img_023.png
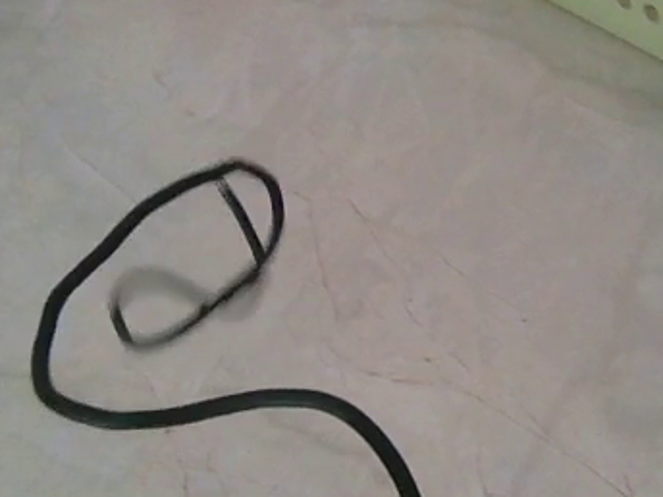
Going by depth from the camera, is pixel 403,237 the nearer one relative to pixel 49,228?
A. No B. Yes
B

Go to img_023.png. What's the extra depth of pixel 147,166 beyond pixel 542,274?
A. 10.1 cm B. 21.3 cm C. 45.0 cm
A

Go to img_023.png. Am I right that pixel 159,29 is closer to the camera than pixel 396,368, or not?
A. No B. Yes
A

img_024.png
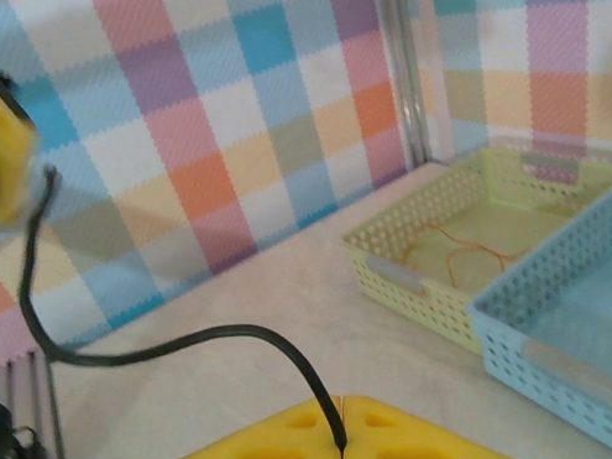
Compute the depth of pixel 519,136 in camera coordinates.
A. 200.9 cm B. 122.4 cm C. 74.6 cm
C

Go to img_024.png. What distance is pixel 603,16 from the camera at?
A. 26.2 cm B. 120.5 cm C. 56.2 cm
C

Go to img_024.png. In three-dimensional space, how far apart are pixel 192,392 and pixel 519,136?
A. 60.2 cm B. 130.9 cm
A

